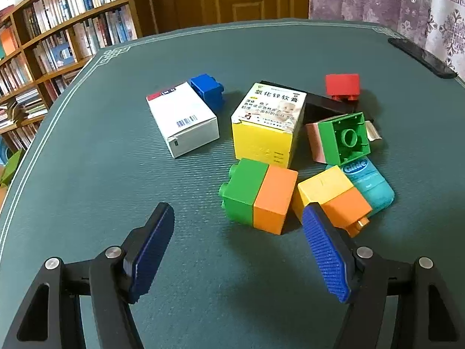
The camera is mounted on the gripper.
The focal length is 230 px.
### Could the robot's hand more easily wrap fully around the red block at (343, 87) than around the small box at (187, 125)?
yes

### Suppose the image were accidentally flipped left-to-right. On which side of centre would the red block at (343, 87) then be, right or left?
left

### Which would use up more space in a suitcase: the red block at (343, 87) or the small box at (187, 125)?
the small box

